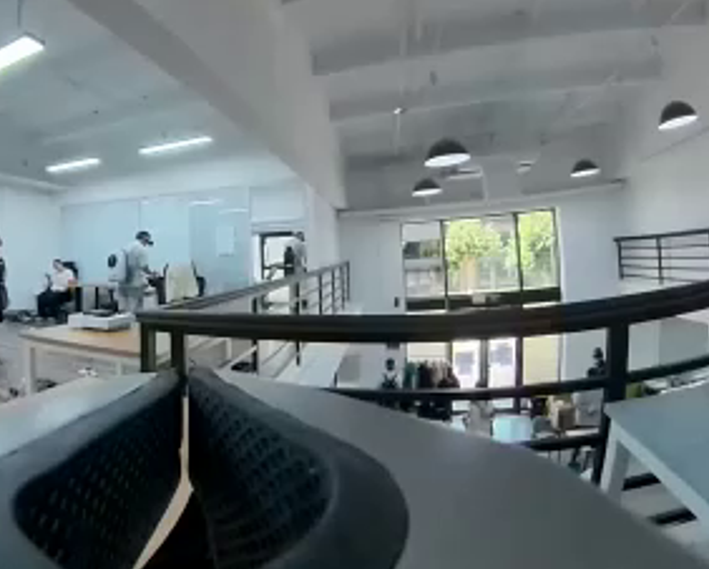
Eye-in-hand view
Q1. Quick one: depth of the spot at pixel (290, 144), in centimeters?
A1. 338.1 cm.

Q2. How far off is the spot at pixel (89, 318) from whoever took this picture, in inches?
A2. It's roughly 79.2 in from the lens.

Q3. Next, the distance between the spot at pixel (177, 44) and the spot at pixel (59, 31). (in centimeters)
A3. About 286.3 cm apart.

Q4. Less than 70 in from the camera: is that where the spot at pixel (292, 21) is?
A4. No.

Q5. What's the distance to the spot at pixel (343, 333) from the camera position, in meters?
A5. It's roughly 1.221 m from the lens.

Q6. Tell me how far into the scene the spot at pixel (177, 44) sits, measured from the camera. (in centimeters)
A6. I'd estimate 132.8 cm.

